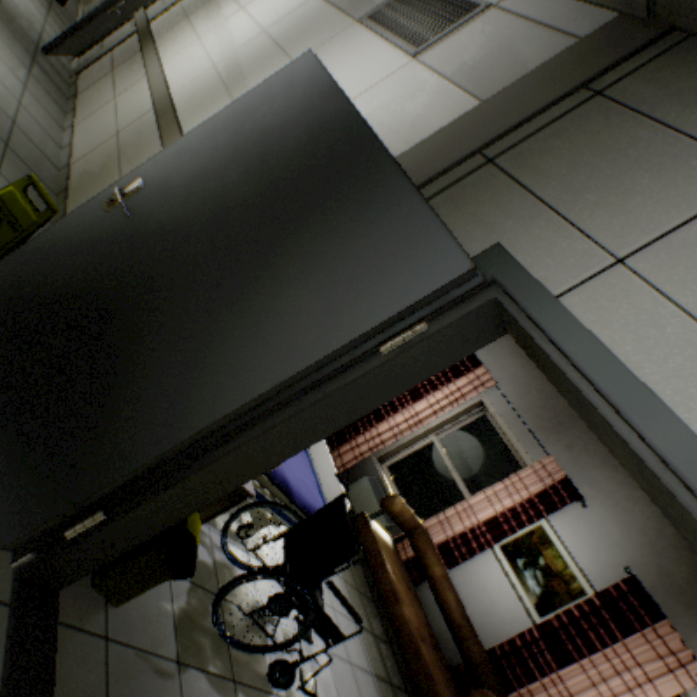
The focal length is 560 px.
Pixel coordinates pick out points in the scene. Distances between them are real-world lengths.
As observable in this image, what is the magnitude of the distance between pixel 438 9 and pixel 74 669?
153 inches

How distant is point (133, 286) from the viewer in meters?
2.36

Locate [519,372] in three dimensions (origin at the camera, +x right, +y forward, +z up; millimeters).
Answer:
(2279, 7660, -338)

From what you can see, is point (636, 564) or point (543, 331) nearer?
point (543, 331)

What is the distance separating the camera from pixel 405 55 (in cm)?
332

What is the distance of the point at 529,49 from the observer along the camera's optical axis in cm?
278

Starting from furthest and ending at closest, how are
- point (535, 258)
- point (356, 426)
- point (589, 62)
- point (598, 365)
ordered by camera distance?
point (356, 426) > point (589, 62) > point (535, 258) > point (598, 365)

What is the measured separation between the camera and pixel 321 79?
8.23ft

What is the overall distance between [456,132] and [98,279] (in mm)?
1718

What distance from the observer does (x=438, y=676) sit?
195 inches

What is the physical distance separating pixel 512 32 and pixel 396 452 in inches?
224

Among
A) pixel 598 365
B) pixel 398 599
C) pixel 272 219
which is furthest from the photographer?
pixel 398 599

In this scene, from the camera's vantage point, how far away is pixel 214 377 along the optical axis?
2038mm

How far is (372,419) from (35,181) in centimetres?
586

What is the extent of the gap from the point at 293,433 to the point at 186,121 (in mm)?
3153

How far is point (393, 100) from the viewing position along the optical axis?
3.05 m

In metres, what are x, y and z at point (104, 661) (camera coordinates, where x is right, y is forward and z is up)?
(-1.02, 2.23, -1.30)

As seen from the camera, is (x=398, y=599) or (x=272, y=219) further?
(x=398, y=599)

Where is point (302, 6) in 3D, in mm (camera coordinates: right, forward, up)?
(-390, 4677, 2772)

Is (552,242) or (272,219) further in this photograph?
(272,219)

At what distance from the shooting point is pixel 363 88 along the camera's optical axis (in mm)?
3295

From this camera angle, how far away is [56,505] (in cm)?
202

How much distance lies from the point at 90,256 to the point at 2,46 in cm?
419
